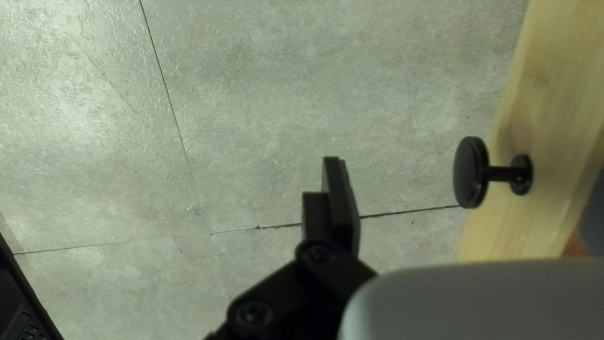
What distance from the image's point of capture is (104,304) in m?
0.394

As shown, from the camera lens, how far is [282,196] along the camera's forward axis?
13.25 inches

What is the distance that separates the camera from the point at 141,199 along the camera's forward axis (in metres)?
0.335

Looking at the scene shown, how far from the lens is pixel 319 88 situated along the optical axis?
29.2cm

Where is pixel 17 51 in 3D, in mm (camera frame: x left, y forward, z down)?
(183, 272, -76)

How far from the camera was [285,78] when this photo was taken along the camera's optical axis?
0.942 feet

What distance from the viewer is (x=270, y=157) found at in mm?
318

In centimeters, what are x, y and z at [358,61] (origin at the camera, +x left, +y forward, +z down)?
(-3.6, 28.3, -7.0)

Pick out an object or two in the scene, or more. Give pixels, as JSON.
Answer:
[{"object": "knob", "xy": [471, 172]}, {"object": "drawer", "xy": [563, 102]}]

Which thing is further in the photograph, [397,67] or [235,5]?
[397,67]

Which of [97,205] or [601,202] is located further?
[97,205]

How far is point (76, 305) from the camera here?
15.50 inches

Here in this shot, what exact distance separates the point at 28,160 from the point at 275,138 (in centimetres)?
18.4

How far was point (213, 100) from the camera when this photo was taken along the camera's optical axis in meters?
0.294

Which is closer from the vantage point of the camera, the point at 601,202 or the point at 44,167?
the point at 601,202

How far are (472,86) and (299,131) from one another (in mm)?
119

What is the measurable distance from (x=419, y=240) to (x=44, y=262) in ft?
1.038

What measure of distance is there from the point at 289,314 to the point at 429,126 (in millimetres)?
239
